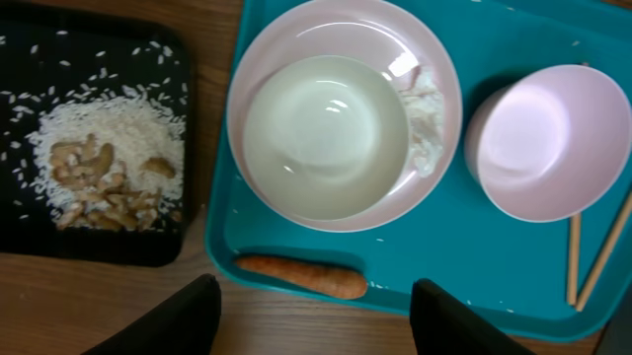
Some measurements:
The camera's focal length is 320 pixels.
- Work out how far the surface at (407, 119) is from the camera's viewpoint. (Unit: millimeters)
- 226 millimeters
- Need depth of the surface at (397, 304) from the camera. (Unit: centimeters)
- 31.4 centimeters
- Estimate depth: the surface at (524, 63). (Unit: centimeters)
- 26.8 centimeters
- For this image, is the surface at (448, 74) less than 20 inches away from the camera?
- yes
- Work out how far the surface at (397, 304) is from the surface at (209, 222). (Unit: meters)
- 0.196 meters
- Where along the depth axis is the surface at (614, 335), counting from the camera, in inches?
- 13.4 inches
